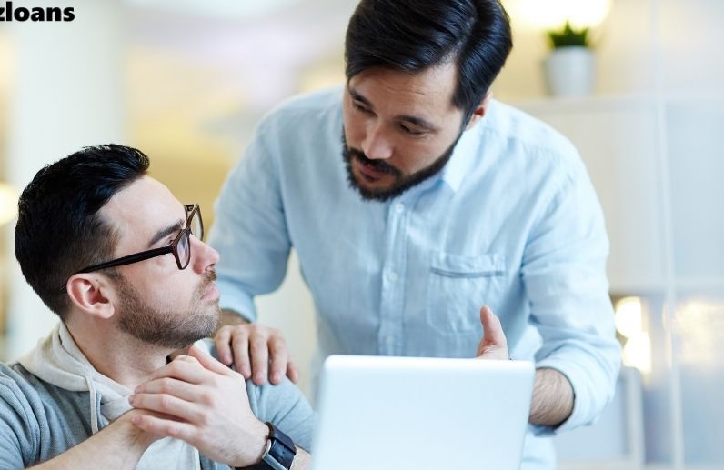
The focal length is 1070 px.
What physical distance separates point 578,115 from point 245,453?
1783mm

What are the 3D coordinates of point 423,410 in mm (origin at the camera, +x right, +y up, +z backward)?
(58, -166, -1003)

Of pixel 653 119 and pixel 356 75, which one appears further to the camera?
pixel 653 119

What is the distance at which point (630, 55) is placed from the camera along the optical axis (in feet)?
10.4

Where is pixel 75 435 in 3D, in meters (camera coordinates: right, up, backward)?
(-0.37, -0.26, -1.37)

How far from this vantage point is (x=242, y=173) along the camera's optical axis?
71.4 inches

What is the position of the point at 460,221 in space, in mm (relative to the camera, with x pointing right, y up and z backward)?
(162, 22, -1751)

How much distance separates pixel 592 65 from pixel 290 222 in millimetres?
1298

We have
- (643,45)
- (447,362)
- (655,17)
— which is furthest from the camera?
(643,45)

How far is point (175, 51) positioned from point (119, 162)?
3.31 meters

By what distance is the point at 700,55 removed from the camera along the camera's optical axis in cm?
306

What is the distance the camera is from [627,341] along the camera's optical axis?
9.62 feet

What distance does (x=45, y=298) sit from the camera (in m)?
1.44

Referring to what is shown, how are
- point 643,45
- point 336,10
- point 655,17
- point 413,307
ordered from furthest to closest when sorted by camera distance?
1. point 336,10
2. point 643,45
3. point 655,17
4. point 413,307

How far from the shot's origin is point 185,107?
15.6 ft

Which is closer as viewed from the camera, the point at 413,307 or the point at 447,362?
the point at 447,362

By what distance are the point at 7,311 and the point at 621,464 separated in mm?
2954

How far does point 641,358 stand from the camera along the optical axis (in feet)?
9.67

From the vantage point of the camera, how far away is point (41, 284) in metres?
1.43

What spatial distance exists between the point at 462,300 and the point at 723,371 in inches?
56.7

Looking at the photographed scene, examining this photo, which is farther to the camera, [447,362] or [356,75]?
[356,75]

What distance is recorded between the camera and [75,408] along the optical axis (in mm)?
1377

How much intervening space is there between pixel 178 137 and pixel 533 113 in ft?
7.97
